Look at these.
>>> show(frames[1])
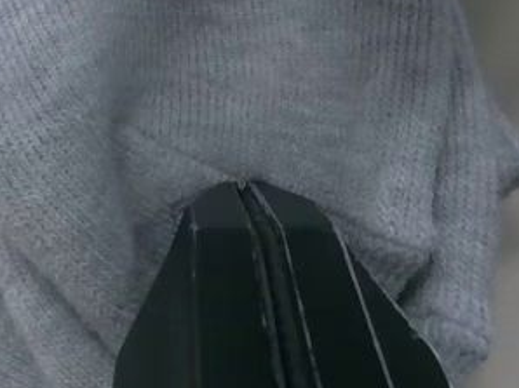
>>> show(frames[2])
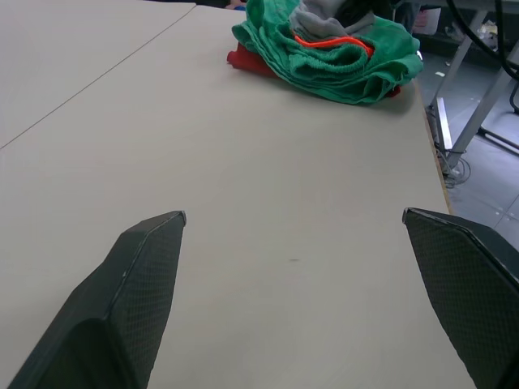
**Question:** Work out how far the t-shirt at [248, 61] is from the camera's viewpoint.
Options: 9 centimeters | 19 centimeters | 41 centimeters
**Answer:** 41 centimeters

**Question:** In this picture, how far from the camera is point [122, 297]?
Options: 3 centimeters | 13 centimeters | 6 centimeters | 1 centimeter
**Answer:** 6 centimeters

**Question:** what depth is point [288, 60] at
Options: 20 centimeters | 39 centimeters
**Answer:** 39 centimeters

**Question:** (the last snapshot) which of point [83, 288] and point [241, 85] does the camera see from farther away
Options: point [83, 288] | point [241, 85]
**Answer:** point [241, 85]

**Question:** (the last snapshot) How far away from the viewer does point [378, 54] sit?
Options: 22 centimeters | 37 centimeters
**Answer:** 37 centimeters

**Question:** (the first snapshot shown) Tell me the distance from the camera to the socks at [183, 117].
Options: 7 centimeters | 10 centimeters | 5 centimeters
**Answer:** 10 centimeters

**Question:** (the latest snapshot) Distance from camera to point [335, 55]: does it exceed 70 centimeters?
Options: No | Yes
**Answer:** No

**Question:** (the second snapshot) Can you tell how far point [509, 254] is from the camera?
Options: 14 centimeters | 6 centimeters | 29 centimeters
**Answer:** 6 centimeters

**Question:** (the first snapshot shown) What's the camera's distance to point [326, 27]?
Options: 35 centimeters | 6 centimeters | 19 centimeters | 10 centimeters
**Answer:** 10 centimeters

